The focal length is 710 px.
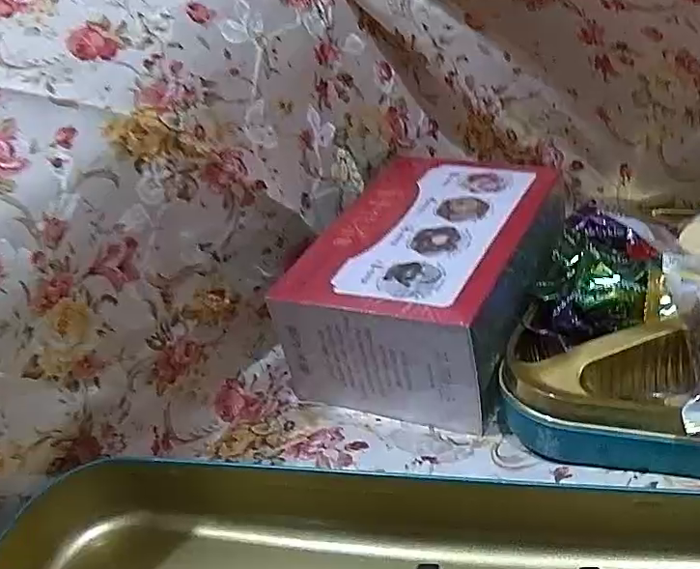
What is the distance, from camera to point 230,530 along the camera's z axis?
0.923 ft

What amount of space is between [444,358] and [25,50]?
23.8 centimetres

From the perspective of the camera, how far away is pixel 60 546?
28.7 centimetres

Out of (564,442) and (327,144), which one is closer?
(564,442)

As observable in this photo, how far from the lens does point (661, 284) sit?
0.29 m

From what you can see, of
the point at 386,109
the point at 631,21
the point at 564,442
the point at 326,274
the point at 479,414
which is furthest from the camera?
the point at 386,109

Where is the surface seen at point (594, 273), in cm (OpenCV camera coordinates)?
(10.6, -0.6, 30.3)

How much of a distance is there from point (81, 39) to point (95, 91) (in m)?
0.03

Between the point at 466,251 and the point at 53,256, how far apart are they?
0.18 metres

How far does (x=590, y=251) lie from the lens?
312 mm

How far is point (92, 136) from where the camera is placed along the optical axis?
295 millimetres

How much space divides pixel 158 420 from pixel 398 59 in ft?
0.78

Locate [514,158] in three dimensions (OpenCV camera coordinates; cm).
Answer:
(9.5, -7.6, 41.8)

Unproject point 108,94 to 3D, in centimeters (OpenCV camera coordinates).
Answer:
(-11.0, -8.7, 30.5)

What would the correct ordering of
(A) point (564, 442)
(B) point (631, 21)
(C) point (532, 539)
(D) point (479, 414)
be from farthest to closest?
(B) point (631, 21) > (D) point (479, 414) > (A) point (564, 442) > (C) point (532, 539)

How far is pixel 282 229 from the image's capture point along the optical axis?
0.37m

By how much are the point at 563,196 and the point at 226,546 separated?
240 millimetres

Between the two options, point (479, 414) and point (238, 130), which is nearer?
point (479, 414)

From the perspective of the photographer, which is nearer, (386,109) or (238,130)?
(238,130)

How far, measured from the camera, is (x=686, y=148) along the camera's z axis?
38.7cm

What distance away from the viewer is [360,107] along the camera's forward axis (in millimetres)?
406

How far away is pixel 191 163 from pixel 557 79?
212 mm

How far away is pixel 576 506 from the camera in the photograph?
0.725ft
